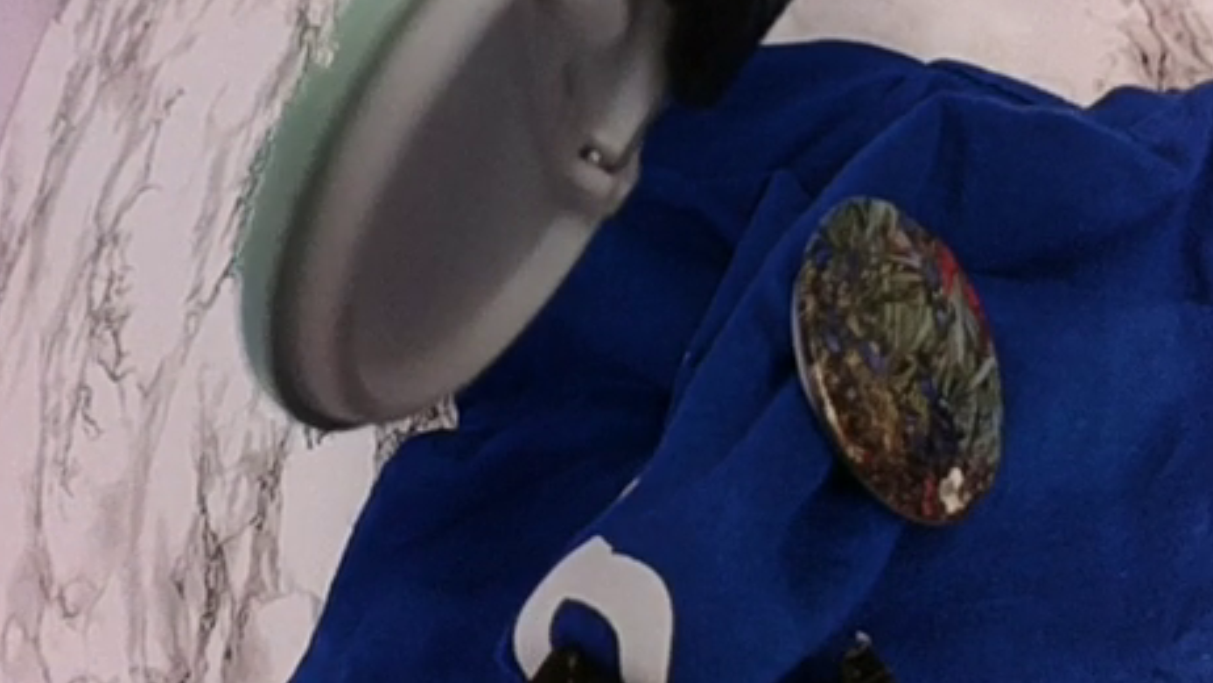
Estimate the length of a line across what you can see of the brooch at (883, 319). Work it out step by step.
True span: about 4.3 cm
Edges: (844, 202), (950, 521)
Span in pixels = sqrt((950 - 844)^2 + (521 - 202)^2) = 336 px
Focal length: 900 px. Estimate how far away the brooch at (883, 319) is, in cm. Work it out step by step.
Distance from the camera = focal length * true span / span in pixels = 900 * 4.3 / 336 = 11.5 cm
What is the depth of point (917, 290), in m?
0.117
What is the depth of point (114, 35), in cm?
44.7
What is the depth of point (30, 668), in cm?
27.1
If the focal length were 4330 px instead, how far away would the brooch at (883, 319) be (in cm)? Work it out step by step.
Distance from the camera = focal length * true span / span in pixels = 4330 * 4.3 / 336 = 55.4 cm
